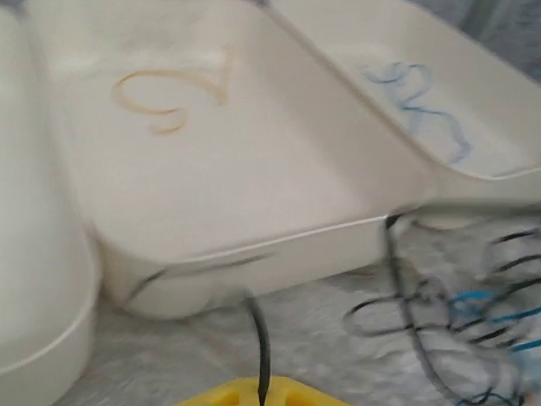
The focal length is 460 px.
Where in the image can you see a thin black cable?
[264,347]

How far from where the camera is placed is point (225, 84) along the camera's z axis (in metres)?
0.535

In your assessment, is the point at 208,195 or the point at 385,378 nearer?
the point at 385,378

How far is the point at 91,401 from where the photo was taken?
9.82 inches

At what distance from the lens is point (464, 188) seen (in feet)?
1.251

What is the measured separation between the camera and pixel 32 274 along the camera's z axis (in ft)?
0.959

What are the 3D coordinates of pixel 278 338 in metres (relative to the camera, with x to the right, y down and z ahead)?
(0.005, 0.093, 0.309)

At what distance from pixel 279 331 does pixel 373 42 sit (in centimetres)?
51.3

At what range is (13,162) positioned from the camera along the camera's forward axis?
0.364 meters

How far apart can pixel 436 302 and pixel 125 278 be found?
0.246 m

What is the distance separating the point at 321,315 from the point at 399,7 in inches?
19.96

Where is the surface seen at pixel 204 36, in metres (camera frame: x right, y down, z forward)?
(-0.078, -0.195, 0.550)

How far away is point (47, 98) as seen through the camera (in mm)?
317

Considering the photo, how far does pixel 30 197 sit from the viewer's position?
338 mm

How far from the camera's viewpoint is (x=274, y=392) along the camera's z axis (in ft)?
0.267

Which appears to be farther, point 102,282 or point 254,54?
point 254,54

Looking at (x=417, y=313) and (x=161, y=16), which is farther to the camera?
(x=161, y=16)

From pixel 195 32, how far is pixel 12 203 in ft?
1.009
